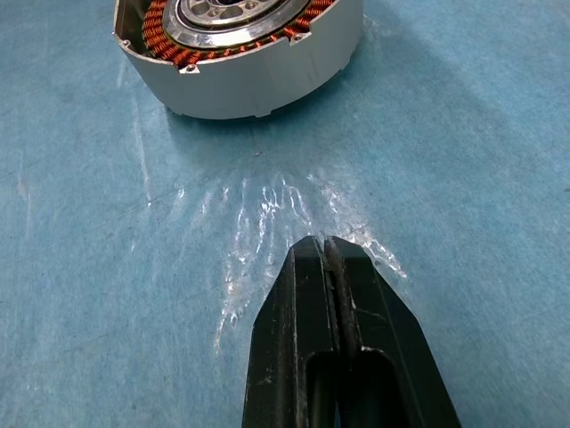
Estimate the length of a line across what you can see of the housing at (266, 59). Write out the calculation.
Actual size ≈ 7.5 cm
Edges: (129, 59), (349, 59)
Size in the image = 349 - 129 = 220 px
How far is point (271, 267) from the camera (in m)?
0.105
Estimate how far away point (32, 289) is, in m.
0.118
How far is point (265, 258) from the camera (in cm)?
10.6
